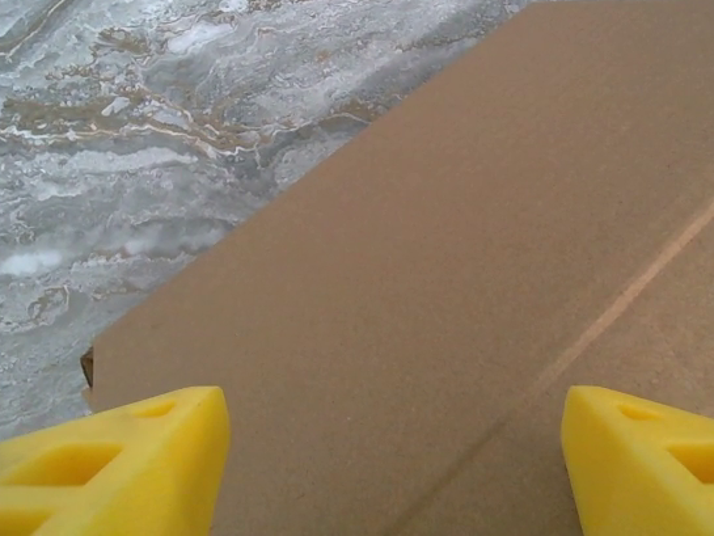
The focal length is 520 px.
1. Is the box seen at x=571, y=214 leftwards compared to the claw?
no
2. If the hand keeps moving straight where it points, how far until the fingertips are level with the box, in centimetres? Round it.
6
